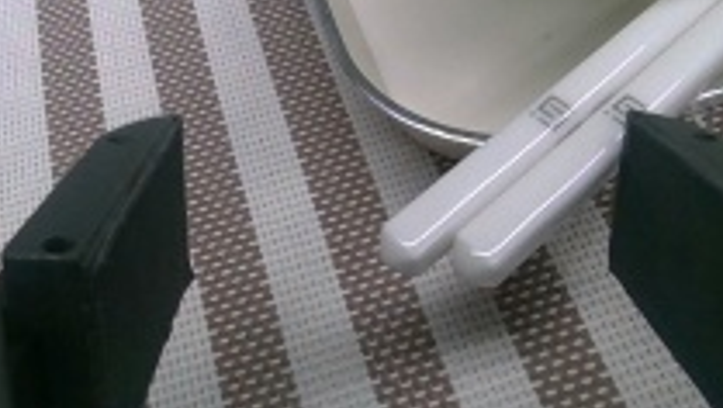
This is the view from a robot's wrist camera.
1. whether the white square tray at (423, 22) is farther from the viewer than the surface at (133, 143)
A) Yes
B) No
A) Yes
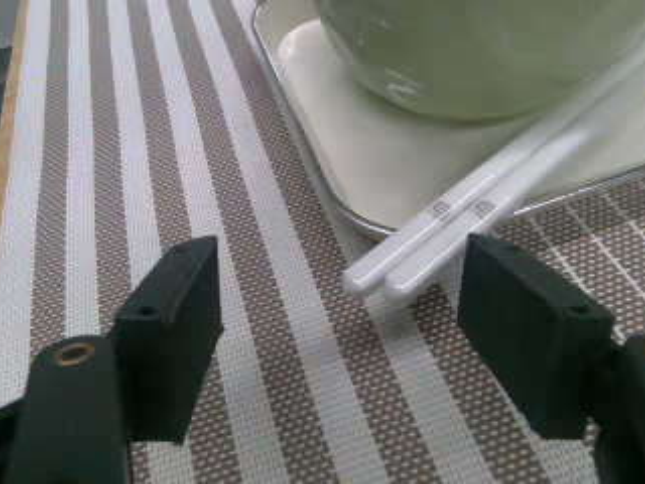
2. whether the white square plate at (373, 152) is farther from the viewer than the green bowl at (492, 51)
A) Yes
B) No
A) Yes
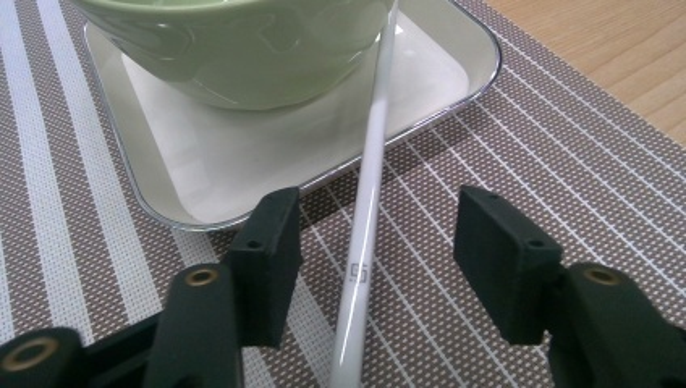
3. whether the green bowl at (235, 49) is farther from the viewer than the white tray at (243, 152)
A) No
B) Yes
A) No
